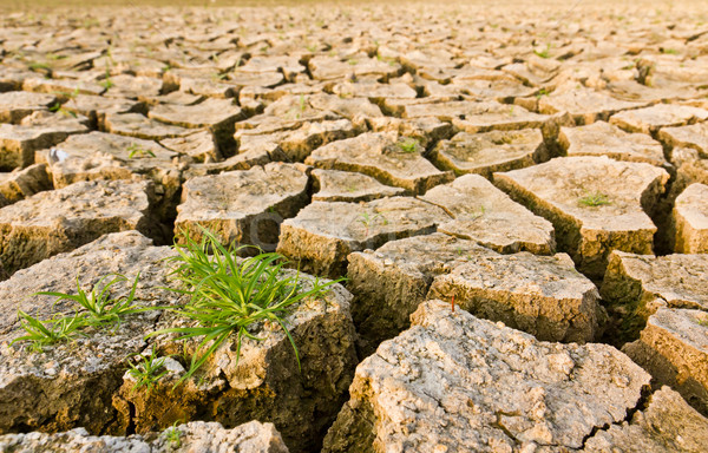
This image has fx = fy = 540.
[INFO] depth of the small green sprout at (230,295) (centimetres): 41
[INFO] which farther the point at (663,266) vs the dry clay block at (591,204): dry clay block at (591,204)
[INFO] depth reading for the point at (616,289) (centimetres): 48
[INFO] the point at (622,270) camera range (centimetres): 48
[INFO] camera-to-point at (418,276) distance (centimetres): 45
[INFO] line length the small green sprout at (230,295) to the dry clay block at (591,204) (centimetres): 38
